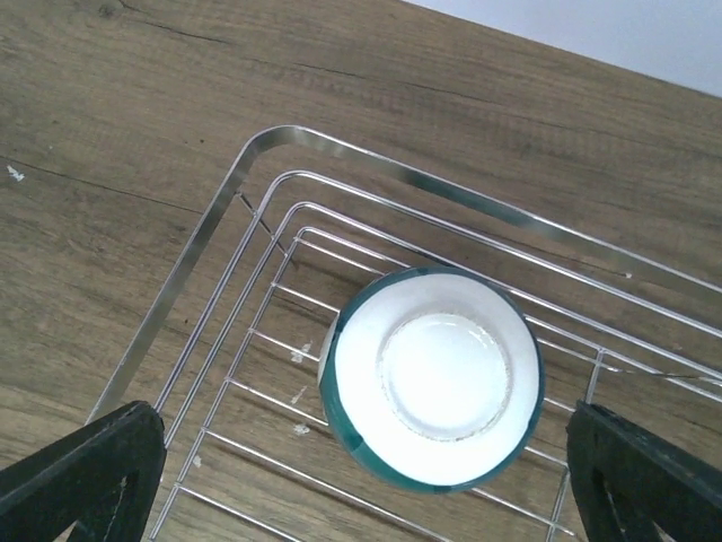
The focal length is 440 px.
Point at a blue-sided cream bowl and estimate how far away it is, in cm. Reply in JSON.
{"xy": [434, 374], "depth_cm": 18.7}
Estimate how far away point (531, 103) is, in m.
0.329
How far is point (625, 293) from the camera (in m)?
0.294
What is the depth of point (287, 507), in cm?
25.5
